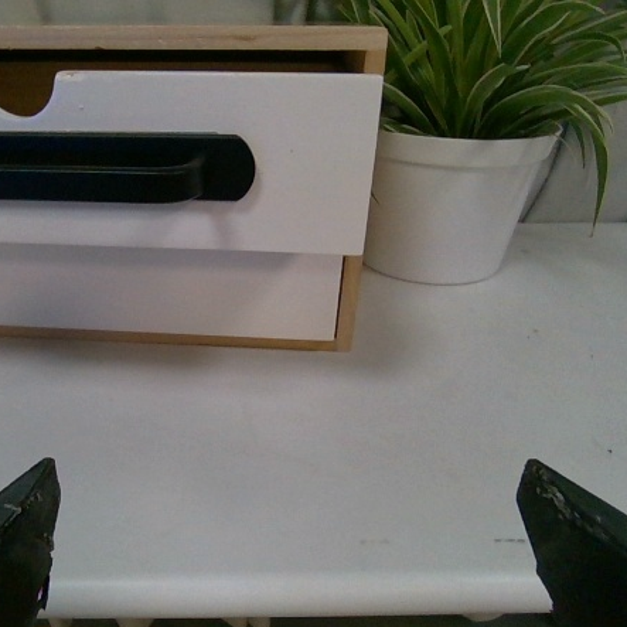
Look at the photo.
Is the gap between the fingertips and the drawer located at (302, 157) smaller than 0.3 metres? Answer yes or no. yes
